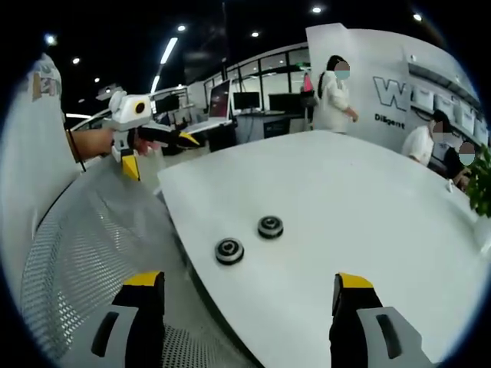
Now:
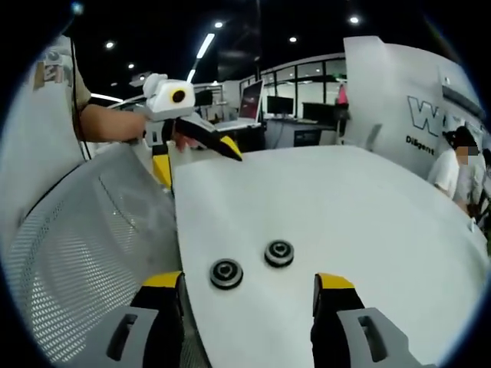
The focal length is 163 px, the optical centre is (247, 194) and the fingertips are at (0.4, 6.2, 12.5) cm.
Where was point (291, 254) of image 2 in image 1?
[281, 226]
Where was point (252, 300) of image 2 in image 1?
[255, 271]
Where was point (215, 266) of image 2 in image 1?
[218, 246]
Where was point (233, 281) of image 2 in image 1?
[237, 255]
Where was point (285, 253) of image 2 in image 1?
[275, 225]
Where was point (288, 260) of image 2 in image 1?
[279, 231]
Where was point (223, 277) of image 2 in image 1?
[228, 253]
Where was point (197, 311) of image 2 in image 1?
[211, 288]
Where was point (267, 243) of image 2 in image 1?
[258, 220]
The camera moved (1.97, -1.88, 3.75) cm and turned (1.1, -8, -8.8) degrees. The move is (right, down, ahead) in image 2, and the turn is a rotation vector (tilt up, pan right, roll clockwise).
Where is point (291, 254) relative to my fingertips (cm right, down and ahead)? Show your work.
Same point in image 1: (281, 226)
Lens distortion: too large to triangulate
Depth ≈ 21.2 cm
Right of the camera ≈ 6.3 cm
Down from the camera ≈ 8.4 cm
Offset = (right, down, depth) - fingertips = (6.3, 8.4, 21.2) - (0.4, 6.2, 12.5) = (5.9, 2.2, 8.7) cm
Between the fingers? no
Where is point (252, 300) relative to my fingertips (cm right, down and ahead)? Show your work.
Same point in image 1: (255, 271)
Lens distortion: too large to triangulate
Depth ≈ 17.1 cm
Right of the camera ≈ 0.6 cm
Down from the camera ≈ 13.1 cm
Offset = (right, down, depth) - fingertips = (0.6, 13.1, 17.1) - (0.4, 6.2, 12.5) = (0.2, 6.9, 4.6) cm
Between the fingers? no
